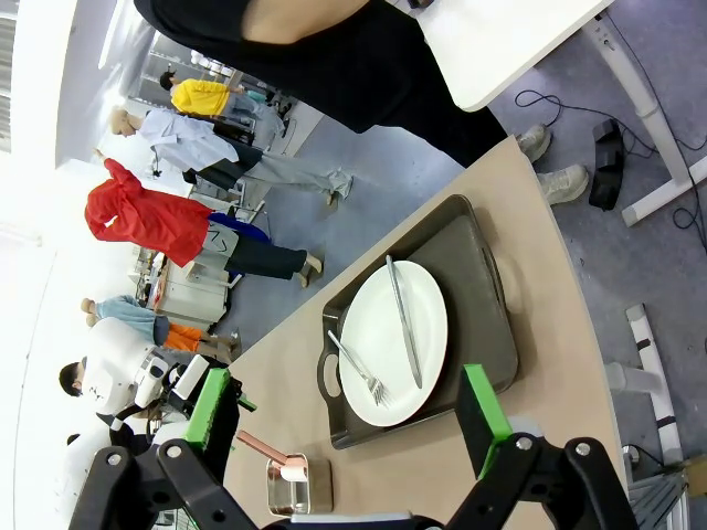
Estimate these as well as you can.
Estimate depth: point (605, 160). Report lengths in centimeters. 118.4 cm.
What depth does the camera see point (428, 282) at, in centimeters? 57.3 cm.
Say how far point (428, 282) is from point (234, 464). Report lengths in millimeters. 884 mm.
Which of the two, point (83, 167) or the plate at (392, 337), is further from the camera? Point (83, 167).
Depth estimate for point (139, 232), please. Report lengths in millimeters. 2275 mm.
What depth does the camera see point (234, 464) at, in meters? 1.075 m.
